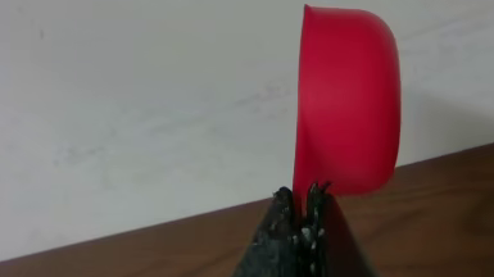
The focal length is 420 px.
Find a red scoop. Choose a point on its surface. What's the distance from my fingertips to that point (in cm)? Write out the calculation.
Where the fingertips would meet: at (292, 236), depth ≈ 9.5 cm
Red scoop: at (350, 72), depth ≈ 9.9 cm
Ahead = object depth − fingertip depth = 9.9 − 9.5 = 0.4 cm
Right of the fingertips ≈ 1.4 cm
Down from the fingertips ≈ -3.8 cm
Total distance = √(ahead² + right² + down²) = √(0.4² + 1.4² + (-3.8)²) = 4.1 cm
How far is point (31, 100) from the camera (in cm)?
47.9
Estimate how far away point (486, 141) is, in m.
0.454
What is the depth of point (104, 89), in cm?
46.0
